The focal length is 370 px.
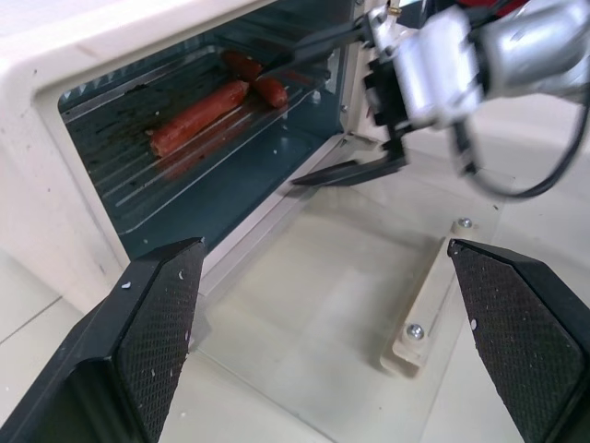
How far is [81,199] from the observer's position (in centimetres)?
14.1

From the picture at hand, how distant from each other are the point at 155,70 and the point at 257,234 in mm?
199

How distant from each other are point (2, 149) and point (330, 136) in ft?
0.90

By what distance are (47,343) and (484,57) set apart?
0.32 metres

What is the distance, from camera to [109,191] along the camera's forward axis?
248mm

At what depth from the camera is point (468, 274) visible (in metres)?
0.09

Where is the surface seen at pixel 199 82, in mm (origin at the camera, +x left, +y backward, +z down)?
(92, -347, -135)

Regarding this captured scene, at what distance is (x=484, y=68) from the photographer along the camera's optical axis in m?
0.20

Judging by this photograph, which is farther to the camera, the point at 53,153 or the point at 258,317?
the point at 258,317

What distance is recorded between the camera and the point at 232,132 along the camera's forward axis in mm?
289

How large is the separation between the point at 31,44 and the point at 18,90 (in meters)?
0.01

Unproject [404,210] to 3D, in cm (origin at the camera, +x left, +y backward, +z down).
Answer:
(-9.6, -32.1, -1.0)

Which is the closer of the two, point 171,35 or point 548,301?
point 548,301

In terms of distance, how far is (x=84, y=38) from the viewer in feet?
0.37

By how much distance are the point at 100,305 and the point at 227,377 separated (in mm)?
172

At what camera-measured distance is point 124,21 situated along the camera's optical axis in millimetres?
121

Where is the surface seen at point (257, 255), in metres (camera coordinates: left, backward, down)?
(0.028, -0.273, 0.025)

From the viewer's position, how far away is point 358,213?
318 millimetres

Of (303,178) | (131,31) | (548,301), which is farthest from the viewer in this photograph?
(303,178)

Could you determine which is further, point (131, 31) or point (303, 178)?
point (303, 178)

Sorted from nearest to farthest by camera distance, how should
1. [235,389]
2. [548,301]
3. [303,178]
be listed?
1. [548,301]
2. [235,389]
3. [303,178]

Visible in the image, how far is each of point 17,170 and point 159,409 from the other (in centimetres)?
10.0

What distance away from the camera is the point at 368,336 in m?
0.24
